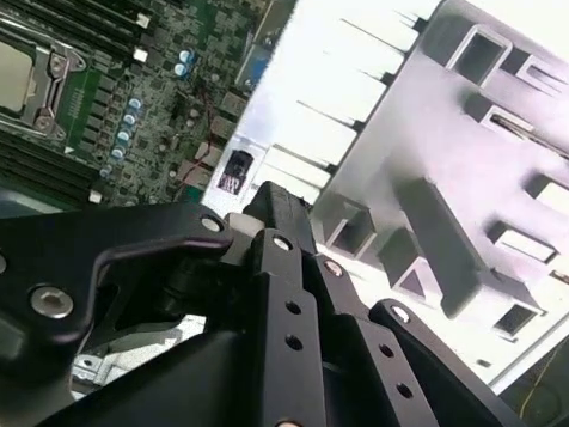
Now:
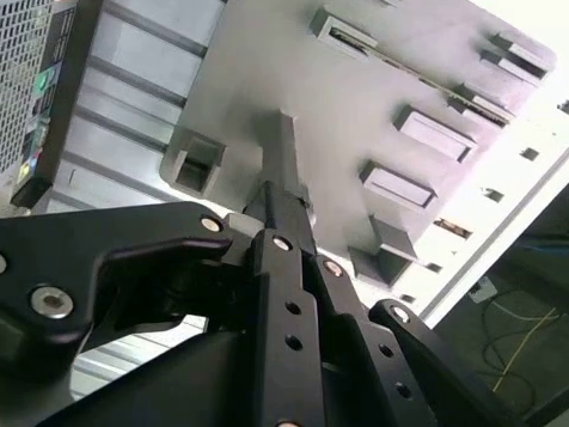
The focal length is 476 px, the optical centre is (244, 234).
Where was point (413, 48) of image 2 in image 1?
[554, 126]
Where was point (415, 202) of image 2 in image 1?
[538, 259]
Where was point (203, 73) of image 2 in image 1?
[358, 145]
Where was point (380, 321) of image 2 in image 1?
on the gripper
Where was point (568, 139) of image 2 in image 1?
out of view
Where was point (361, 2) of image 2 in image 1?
[514, 88]
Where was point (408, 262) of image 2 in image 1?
[533, 314]
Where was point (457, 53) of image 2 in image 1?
out of view
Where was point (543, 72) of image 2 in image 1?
out of view
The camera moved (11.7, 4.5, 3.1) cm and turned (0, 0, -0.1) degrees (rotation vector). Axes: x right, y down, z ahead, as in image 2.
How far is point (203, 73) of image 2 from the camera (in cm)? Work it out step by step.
Same point in image 1: (358, 145)
Lens distortion: small
With the camera's turn undone = (358, 145) rotated by (0, 0, 0.1) degrees = (358, 145)
Shift in x = 358 - 203 = 155 px
Pixels from centre = 358 - 244 = 114 px
Depth = (focal length * move right - pixels from centre * move ahead) / shift = (476 * 11.7 - 114 * 3.1) / 155 = (5569.2 - 353.4) / 155 = 5215.8 / 155 = 33.7 cm
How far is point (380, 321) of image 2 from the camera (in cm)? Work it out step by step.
Same point in image 1: it moves with the camera, so can't triangulate
Depth ≈ 12.1 cm
